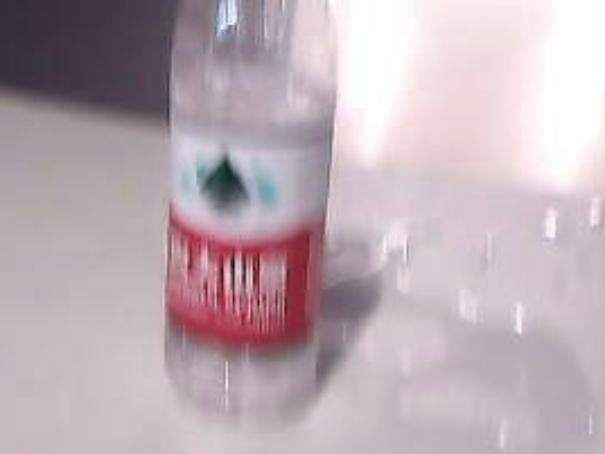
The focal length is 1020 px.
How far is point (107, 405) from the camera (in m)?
0.423
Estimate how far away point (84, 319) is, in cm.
48.8
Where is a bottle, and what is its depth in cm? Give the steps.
Pixel: (253, 41)
Edges: (171, 128), (329, 130)
Size in the image = sqrt((329 - 171)^2 + (130 - 128)^2) = 158 px
Physical size: about 5.9 cm
Depth = focal length * physical size / size in the image = 1020 * 5.9 / 158 = 38.1 cm
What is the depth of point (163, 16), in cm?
229.0
